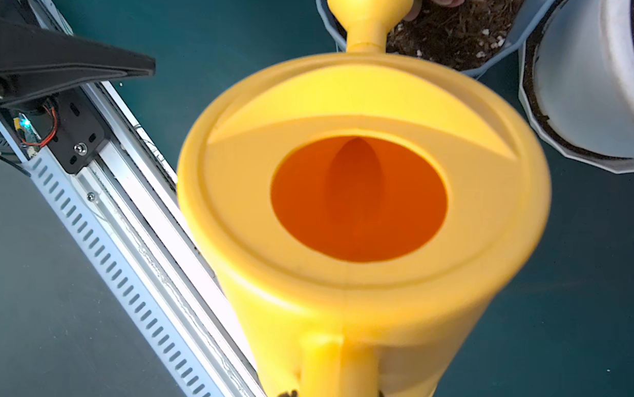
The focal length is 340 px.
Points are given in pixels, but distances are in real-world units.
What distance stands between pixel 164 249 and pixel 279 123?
0.34 meters

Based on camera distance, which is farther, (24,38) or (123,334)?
(123,334)

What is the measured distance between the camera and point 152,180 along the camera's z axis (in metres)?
0.38

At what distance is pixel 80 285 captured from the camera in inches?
15.95

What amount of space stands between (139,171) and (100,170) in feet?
0.15

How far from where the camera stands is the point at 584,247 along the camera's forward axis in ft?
1.00

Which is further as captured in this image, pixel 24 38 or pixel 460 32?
pixel 460 32

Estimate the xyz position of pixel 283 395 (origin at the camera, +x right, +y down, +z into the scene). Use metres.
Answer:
(-0.007, 0.037, 0.068)

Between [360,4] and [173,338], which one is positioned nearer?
[360,4]

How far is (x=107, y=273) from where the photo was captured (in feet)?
1.30

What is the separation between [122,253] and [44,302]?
0.13m

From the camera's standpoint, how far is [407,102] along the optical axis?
0.10m

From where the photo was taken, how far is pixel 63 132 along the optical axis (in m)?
0.38

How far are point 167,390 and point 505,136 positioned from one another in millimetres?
437

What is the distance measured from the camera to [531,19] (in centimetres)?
20.3

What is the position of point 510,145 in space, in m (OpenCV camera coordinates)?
(0.048, -0.012, 0.087)

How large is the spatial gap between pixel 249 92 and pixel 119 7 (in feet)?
1.22

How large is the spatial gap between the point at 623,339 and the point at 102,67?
434 millimetres

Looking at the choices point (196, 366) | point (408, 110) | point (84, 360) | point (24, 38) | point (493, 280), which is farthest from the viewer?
point (84, 360)

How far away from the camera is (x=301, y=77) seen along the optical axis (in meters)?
0.10

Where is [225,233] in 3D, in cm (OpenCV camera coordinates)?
(-1.9, 0.7, 7.1)

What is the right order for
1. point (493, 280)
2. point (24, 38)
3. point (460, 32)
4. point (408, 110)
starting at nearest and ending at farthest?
point (493, 280) < point (408, 110) < point (24, 38) < point (460, 32)

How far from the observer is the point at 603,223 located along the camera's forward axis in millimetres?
301
